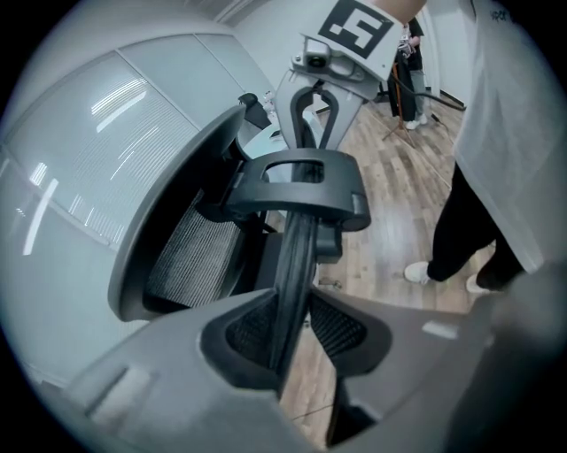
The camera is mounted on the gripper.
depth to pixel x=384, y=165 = 47.2 inches.
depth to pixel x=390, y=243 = 34.5 inches.
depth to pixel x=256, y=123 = 56.2 inches.
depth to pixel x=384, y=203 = 40.6 inches.
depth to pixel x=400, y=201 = 37.8 inches.
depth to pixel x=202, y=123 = 41.2 inches.
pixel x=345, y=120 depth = 5.0 inches.
